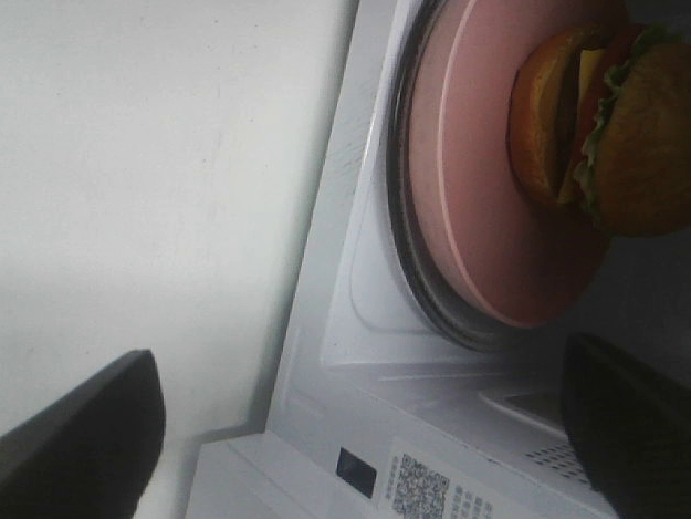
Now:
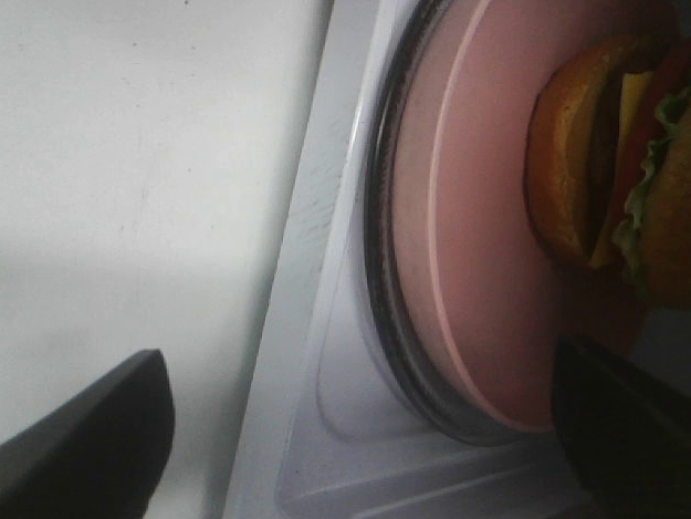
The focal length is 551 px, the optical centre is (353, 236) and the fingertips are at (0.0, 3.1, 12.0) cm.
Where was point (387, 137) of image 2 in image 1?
[404, 94]
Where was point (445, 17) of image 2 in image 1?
[447, 4]
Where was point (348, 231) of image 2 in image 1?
[374, 165]
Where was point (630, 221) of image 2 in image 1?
[586, 161]
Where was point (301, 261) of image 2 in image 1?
[338, 188]
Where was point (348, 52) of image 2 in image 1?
[373, 31]
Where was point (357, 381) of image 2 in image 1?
[380, 287]
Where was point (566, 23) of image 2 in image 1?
[540, 13]
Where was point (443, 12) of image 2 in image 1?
[446, 1]
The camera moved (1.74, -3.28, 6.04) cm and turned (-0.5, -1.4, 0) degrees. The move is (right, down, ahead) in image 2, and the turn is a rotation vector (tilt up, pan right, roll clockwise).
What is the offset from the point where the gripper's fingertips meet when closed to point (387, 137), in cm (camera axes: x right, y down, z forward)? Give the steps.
Same point in image 1: (404, 94)
Lens distortion: small
Corrected for the turn = (404, 94) rotated by (0.5, 1.4, 0) degrees = (418, 88)
Shift in y = 88 - 137 = -49 px
Pixels from centre = 88 - 236 = -148 px
Depth = (focal length * move down - pixels from centre * move ahead) / shift = (551 * (-3.28) - (-148) * 6.04) / (-49) = (-1807.28 - (-893.92)) / (-49) = -913.36 / (-49) = 18.6 cm
Right of the camera = (x - centre x) * depth / focal length = (387 - 353) * 18.6 / 551 = 1.1 cm
Down from the camera = (y - centre y) * depth / focal length = (137 - 236) * 18.6 / 551 = -3.3 cm
Offset = (right, down, depth) - fingertips = (1.1, -3.3, 18.6) - (0.0, 3.1, 12.0) = (1.1, -6.4, 6.6) cm
Between the fingers? no
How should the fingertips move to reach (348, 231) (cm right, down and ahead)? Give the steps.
Same point in image 1: (374, 165)
Lens distortion: small
Corrected for the turn = (374, 165) rotated by (0.5, 1.4, 0) degrees = (388, 160)
Shift in y = 160 - 231 = -71 px
Pixels from centre = 160 - 236 = -76 px
Depth = (focal length * move down - pixels from centre * move ahead) / shift = (551 * (-3.28) - (-76) * 6.04) / (-71) = (-1807.28 - (-459.04)) / (-71) = -1348.24 / (-71) = 19.0 cm
Right of the camera = (x - centre x) * depth / focal length = (348 - 353) * 19.0 / 551 = -0.2 cm
Down from the camera = (y - centre y) * depth / focal length = (231 - 236) * 19.0 / 551 = -0.2 cm
Offset = (right, down, depth) - fingertips = (-0.2, -0.2, 19.0) - (0.0, 3.1, 12.0) = (-0.2, -3.3, 7.0) cm
Between the fingers? no
